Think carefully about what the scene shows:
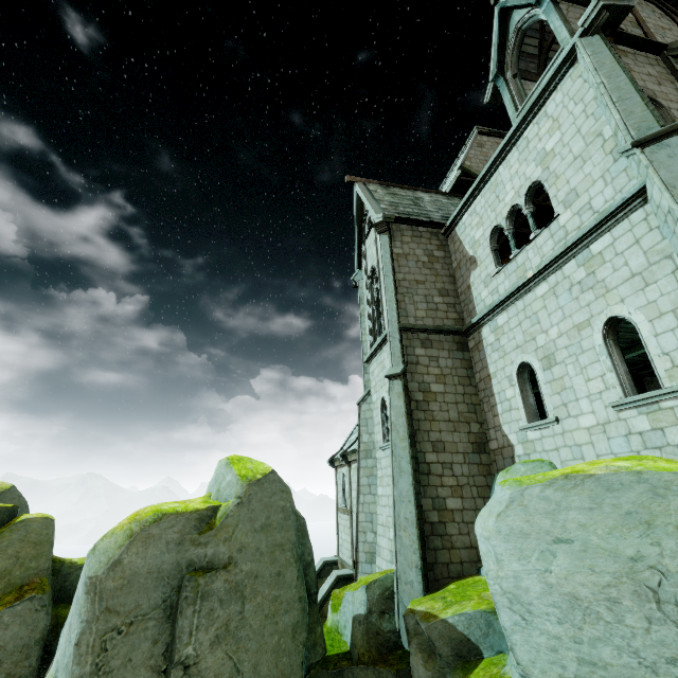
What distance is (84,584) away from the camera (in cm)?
554

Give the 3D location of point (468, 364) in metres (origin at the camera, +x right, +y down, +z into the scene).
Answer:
(5.13, 1.03, 13.41)

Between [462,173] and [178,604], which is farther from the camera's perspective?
[462,173]

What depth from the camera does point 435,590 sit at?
944 centimetres

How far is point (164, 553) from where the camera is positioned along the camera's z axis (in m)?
6.23

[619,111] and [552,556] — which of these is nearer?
[552,556]

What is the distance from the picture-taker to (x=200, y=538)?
668cm

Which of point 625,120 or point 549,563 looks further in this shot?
point 625,120

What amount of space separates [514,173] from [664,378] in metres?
8.14

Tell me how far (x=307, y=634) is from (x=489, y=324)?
10.6 meters

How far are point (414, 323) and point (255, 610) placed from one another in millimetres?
10318

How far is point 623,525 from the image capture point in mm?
5457

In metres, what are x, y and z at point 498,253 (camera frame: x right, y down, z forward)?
(5.96, -3.19, 12.68)

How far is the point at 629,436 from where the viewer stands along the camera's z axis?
7.47 meters

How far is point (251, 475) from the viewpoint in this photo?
7.92 meters

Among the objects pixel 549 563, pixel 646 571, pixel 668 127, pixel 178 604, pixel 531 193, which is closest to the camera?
pixel 646 571

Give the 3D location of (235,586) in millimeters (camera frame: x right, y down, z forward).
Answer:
(-1965, 4706, 6449)

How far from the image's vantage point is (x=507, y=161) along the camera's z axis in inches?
476

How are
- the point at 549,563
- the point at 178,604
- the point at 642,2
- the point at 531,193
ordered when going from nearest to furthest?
the point at 549,563 → the point at 178,604 → the point at 531,193 → the point at 642,2

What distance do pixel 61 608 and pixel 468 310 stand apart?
15.1m

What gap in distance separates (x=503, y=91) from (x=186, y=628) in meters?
18.2

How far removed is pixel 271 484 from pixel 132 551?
2.90 m

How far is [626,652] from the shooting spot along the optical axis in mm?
4695
